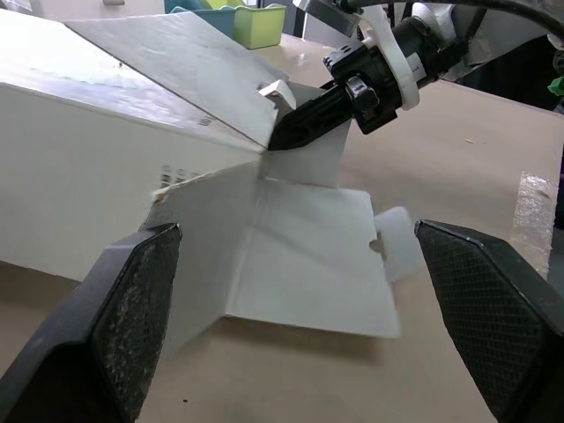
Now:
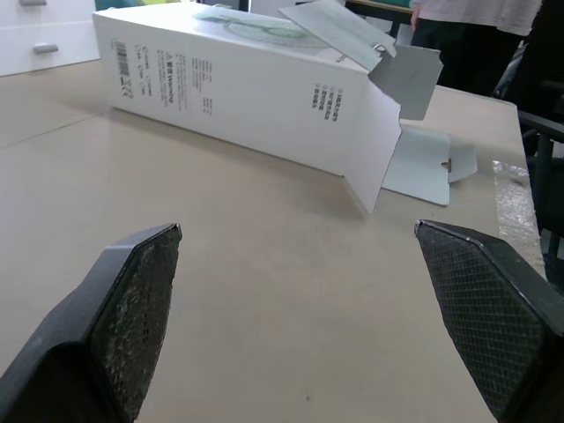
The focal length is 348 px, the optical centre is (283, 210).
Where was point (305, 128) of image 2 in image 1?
hidden
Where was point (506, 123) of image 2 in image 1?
[550, 136]
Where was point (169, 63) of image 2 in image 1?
hidden
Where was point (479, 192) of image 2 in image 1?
[500, 201]
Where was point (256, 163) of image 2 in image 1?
hidden
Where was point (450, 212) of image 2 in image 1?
[465, 217]
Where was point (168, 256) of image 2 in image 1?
on the gripper
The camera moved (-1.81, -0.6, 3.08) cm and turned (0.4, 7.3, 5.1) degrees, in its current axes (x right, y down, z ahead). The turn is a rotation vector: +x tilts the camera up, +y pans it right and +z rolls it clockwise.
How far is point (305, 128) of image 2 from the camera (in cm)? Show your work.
Match in image 1: hidden, so can't triangulate
Depth by eye ≈ 27.8 cm
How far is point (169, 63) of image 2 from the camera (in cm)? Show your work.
Match in image 1: hidden, so can't triangulate
Depth by eye ≈ 29.6 cm
